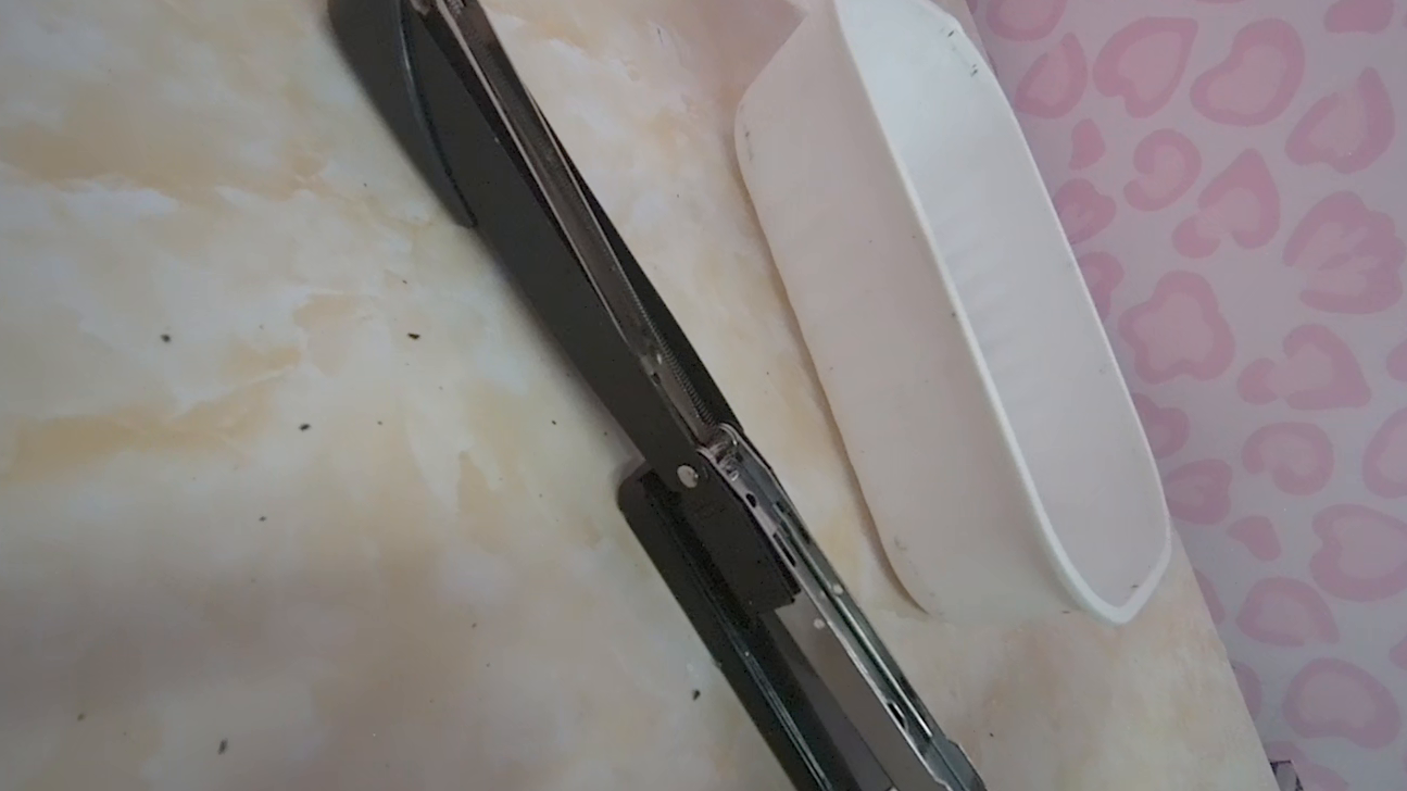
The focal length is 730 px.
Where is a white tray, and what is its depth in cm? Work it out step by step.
Position in the image: (988, 422)
Endpoints: (824, 8), (1061, 609)
Size in pixels = √((1061 - 824)² + (609 - 8)²) = 646 px
Actual size ≈ 20.1 cm
Distance = focal length · actual size / size in pixels = 730 · 20.1 / 646 = 22.7 cm
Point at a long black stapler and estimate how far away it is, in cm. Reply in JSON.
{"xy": [777, 606], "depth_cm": 19.4}
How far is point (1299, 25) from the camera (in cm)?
54.8
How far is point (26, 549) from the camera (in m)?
0.11
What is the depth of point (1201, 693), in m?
0.50
